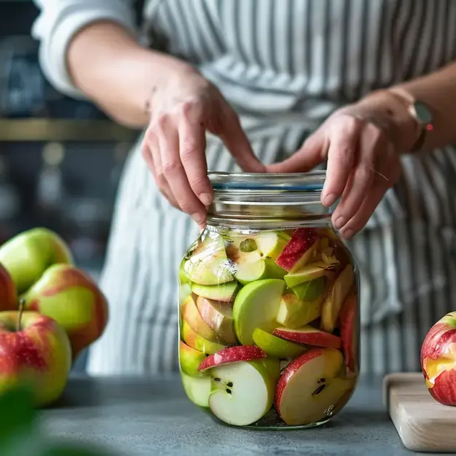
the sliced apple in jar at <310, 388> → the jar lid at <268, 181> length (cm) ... 16
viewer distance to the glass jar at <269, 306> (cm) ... 106
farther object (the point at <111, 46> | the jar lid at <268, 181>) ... point at <111, 46>
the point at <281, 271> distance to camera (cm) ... 106
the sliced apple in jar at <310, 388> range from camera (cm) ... 108
